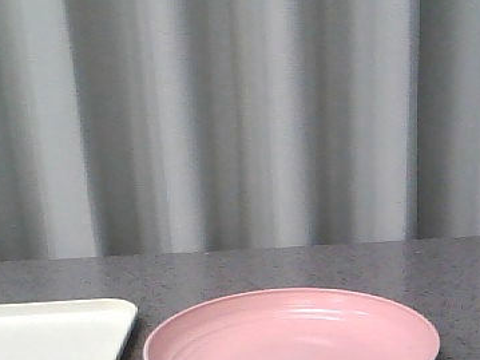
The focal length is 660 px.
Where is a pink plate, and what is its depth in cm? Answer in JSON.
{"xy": [353, 348], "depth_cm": 48.0}
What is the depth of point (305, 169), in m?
0.772
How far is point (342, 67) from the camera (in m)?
0.766
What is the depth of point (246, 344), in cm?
49.3
